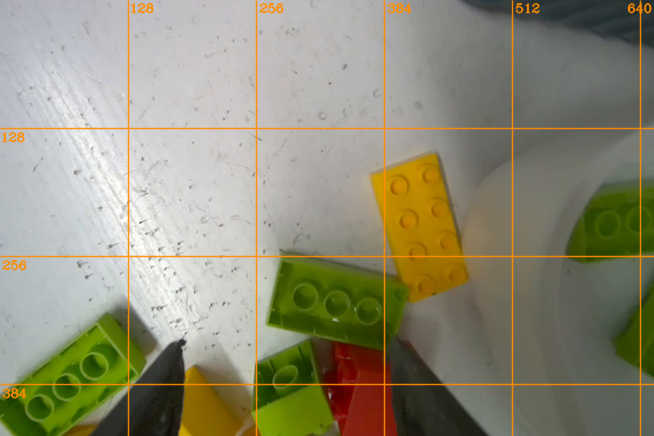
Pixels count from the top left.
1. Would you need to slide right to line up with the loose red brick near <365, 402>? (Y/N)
Y.
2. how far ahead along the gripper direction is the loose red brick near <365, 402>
The approach-axis offset between the TCP and the loose red brick near <365, 402> is 0.7 inches.
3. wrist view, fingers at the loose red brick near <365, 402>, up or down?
In this camera frame, the fingers aim at the loose red brick near <365, 402> once they move down.
